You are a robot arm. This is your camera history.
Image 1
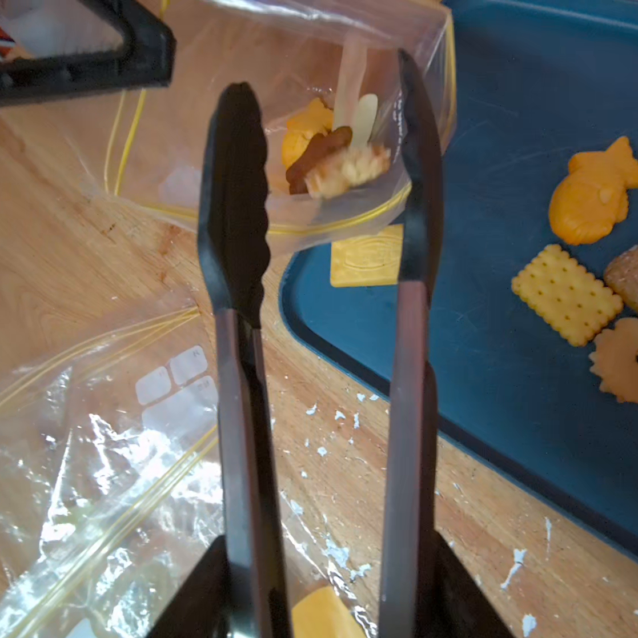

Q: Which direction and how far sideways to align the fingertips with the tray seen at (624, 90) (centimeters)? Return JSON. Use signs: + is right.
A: {"right_cm": 17.5}
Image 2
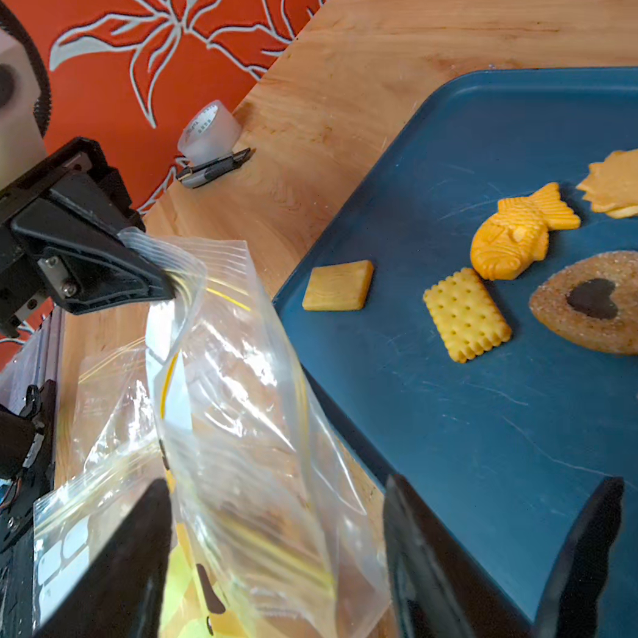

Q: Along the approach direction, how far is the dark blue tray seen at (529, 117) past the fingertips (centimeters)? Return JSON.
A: {"value_cm": 24.0}
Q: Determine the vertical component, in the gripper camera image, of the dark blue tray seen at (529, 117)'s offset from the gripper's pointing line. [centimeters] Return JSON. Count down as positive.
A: {"down_cm": -4.5}
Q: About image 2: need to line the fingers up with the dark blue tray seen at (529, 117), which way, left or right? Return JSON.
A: {"value": "right"}
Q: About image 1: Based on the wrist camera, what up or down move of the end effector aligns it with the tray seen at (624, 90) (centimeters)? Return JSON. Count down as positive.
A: {"down_cm": -10.7}
